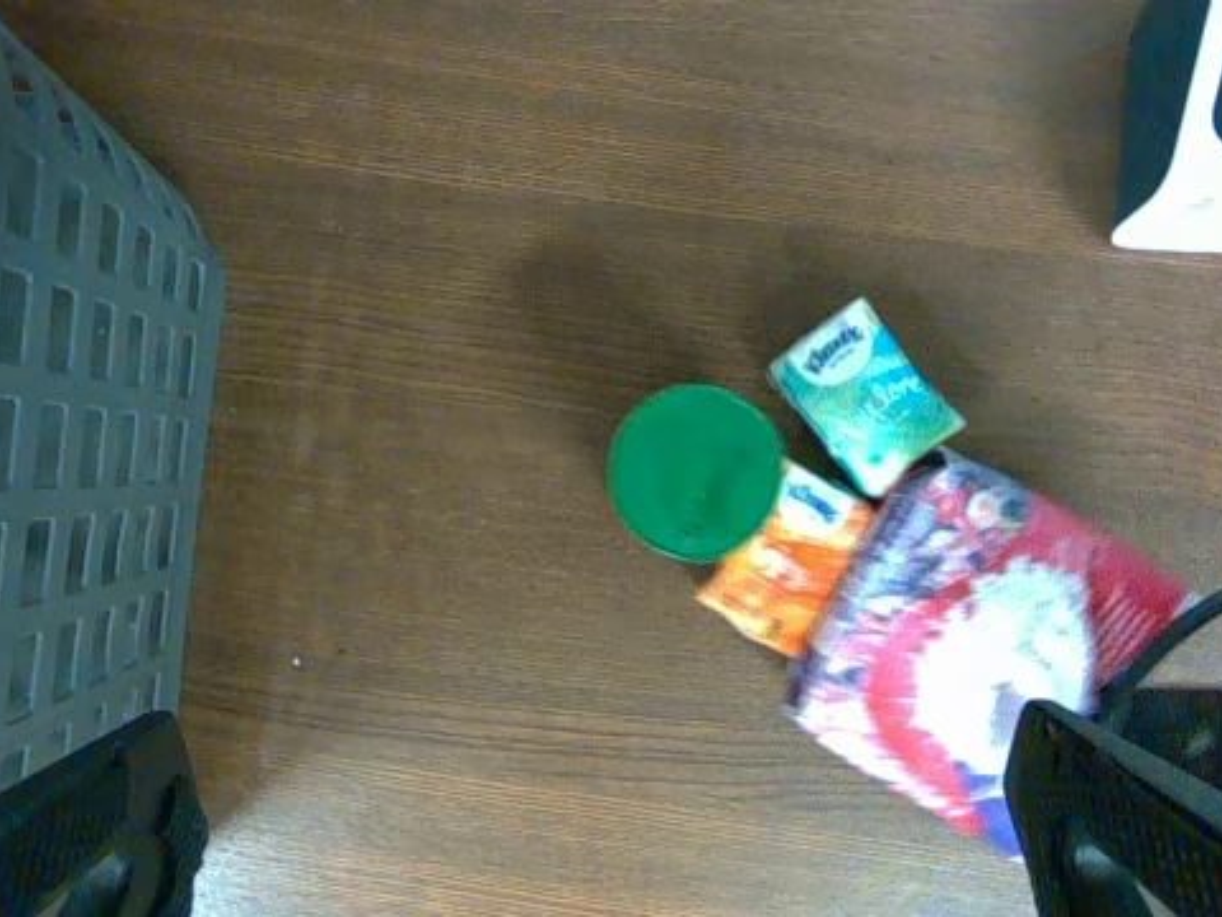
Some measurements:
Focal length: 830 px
From what you can see on screen, is the green lid up or down from the grey basket @ x=6, y=278? Answer in JSON. Answer: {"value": "down"}
Relative to the teal packet, is the grey basket @ x=6, y=278 closer to or farther from the camera? Answer in JSON. Answer: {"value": "closer"}
Taking the grey basket @ x=6, y=278 as the starting point, is the teal packet up or down in the frame? Answer in JSON. Answer: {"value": "down"}
With the gripper camera view in mind, would the green lid be narrower than 10 centimeters? Answer in JSON. Answer: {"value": true}
